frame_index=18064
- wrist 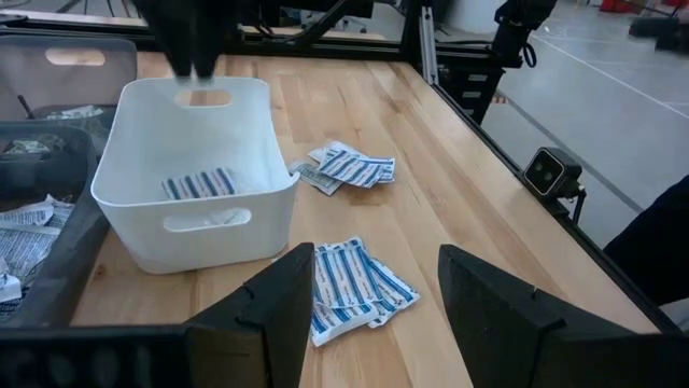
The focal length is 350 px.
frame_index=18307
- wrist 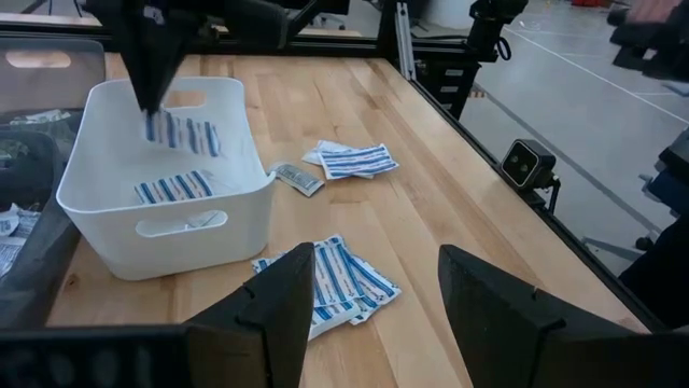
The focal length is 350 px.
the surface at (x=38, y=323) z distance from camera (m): 0.2
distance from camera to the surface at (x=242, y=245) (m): 0.3
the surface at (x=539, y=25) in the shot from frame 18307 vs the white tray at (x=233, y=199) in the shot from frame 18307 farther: surface at (x=539, y=25) in the shot from frame 18307
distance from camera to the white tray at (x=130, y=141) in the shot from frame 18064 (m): 0.3
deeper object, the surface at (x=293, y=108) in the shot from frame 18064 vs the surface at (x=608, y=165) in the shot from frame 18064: surface at (x=608, y=165) in the shot from frame 18064
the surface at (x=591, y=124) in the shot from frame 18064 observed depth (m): 2.6
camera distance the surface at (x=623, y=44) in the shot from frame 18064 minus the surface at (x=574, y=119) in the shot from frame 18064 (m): 1.3
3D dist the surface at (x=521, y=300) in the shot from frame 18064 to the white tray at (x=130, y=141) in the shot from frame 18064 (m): 0.3
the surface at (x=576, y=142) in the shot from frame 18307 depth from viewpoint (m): 2.4
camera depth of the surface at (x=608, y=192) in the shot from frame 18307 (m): 2.0
